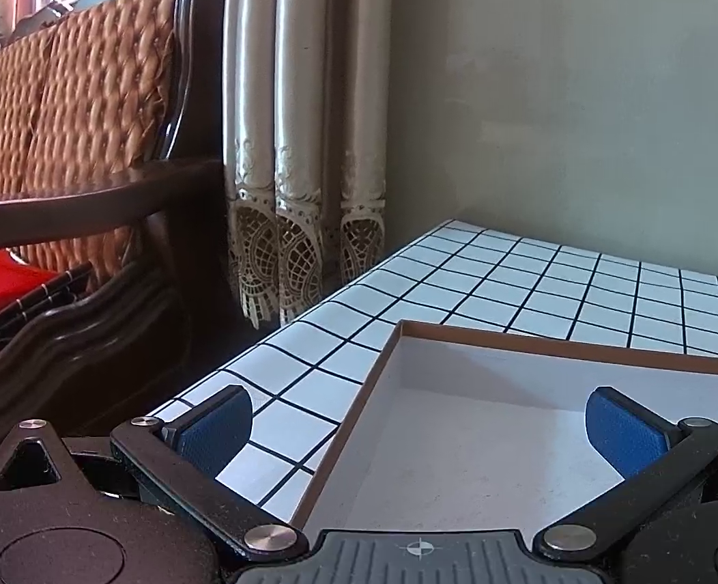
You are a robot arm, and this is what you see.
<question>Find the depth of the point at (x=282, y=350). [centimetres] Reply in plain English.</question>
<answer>Approximately 34.8 centimeters.</answer>
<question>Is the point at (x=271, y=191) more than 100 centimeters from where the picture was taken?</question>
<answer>No.</answer>
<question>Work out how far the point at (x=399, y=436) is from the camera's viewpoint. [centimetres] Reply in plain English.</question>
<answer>Around 26.5 centimeters.</answer>
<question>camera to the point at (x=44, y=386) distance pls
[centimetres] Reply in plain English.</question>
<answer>Looks like 52.6 centimeters.</answer>
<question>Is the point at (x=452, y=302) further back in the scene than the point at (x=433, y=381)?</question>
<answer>Yes.</answer>
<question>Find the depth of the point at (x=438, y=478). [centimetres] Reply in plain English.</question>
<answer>It's 23.6 centimeters away.</answer>
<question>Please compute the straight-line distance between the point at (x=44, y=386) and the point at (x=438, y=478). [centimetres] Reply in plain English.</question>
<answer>~51.0 centimeters</answer>
